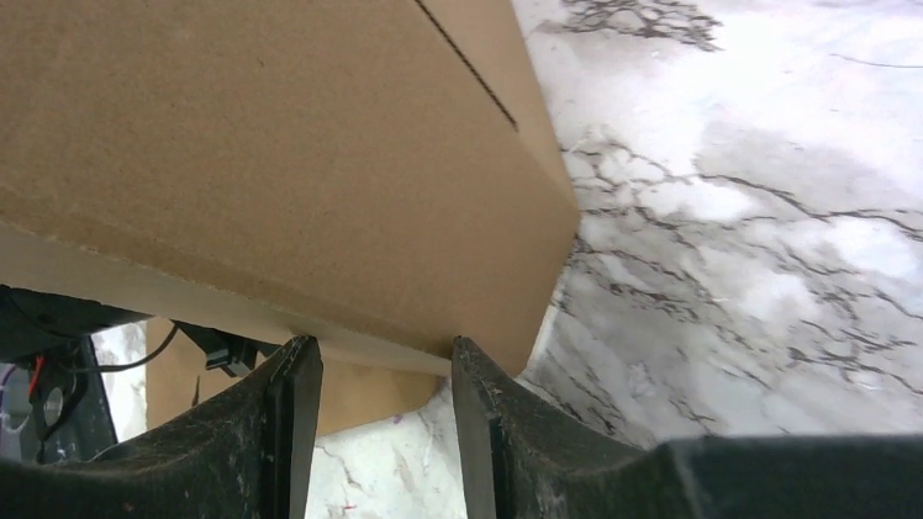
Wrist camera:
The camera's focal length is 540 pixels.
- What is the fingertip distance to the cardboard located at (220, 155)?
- 8 centimetres.
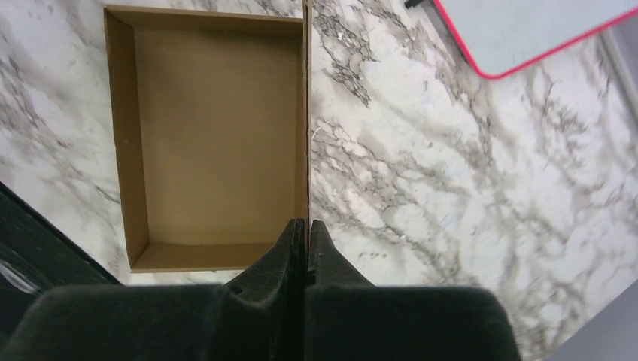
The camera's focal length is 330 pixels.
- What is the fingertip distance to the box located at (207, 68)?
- 29 centimetres.
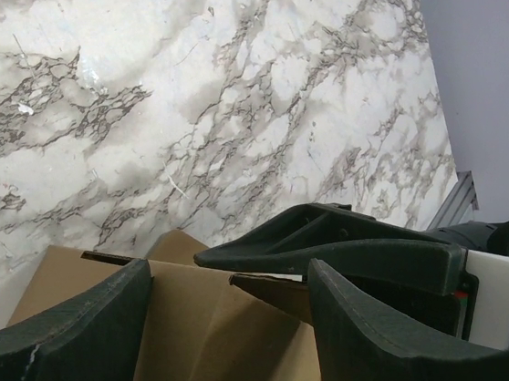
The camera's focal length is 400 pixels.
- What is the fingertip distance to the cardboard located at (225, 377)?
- 4 centimetres.
